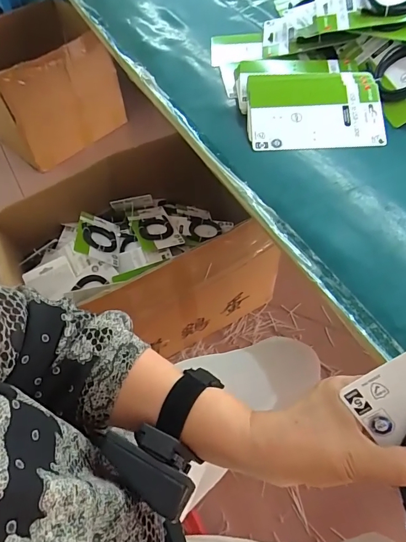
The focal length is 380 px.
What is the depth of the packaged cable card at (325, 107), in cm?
55.0
